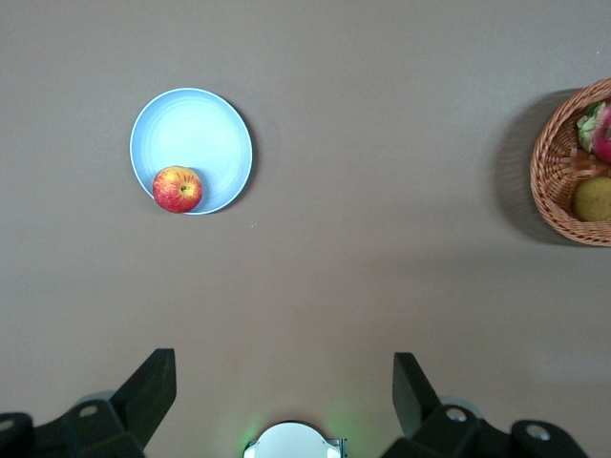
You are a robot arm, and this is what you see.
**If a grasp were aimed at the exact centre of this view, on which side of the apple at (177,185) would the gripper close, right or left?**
right

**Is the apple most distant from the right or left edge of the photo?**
right

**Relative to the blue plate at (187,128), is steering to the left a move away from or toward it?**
toward

